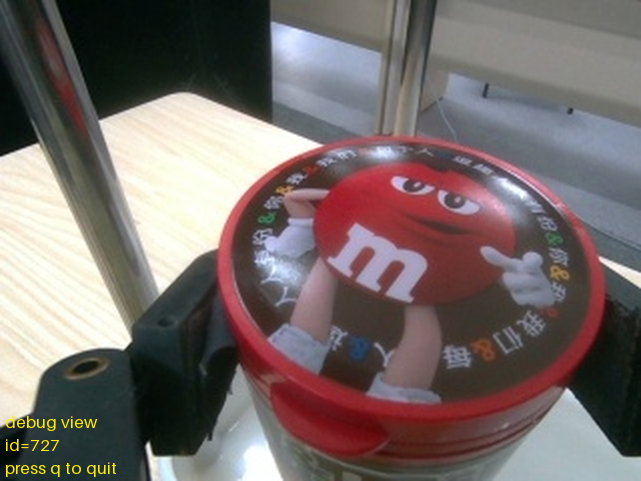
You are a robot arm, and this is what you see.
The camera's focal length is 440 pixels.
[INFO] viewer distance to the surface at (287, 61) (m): 2.402
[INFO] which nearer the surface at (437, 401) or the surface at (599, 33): surface at (437, 401)
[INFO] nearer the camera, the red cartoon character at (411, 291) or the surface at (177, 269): red cartoon character at (411, 291)
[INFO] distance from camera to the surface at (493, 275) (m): 0.071
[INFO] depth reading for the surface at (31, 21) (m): 0.083
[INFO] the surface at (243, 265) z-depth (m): 0.073
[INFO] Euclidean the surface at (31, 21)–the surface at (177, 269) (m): 0.273
